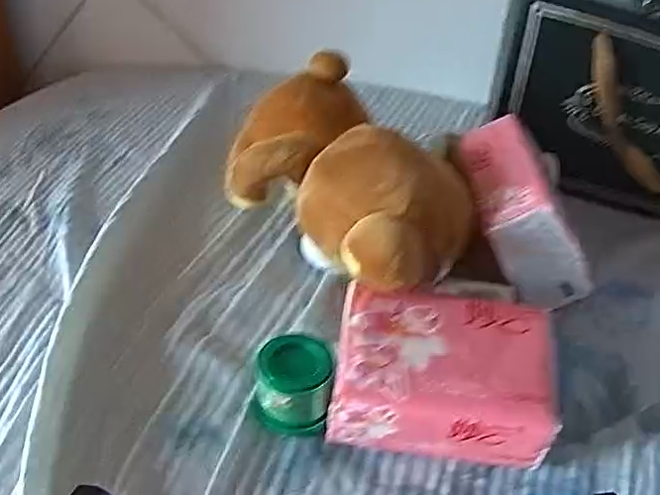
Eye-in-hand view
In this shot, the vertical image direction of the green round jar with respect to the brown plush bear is down.
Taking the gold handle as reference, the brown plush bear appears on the left side in the photo.
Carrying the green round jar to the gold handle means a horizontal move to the right in the frame.
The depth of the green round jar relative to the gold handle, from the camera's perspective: closer.
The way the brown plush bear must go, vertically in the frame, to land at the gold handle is up.
